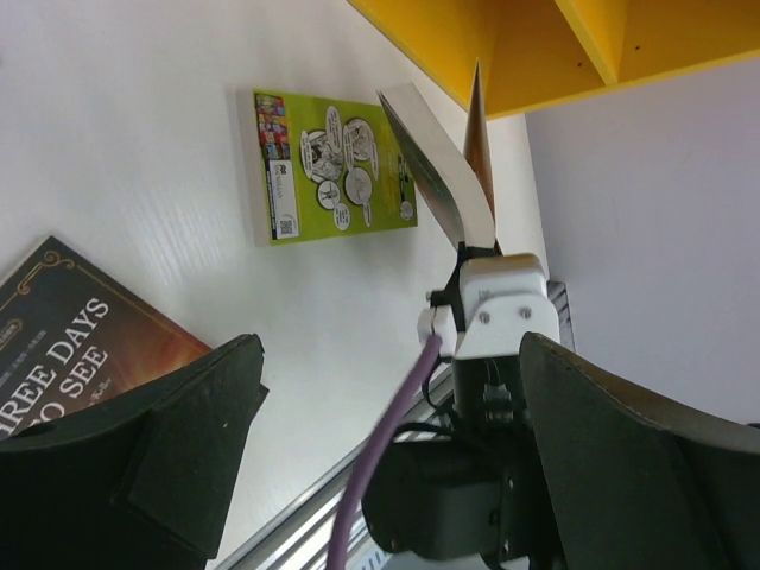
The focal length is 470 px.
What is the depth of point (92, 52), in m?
0.32
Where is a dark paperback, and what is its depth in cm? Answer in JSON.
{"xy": [83, 341], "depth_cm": 30.8}
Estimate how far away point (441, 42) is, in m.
0.57
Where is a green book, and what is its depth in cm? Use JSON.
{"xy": [336, 172], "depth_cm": 44.5}
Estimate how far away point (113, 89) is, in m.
0.33
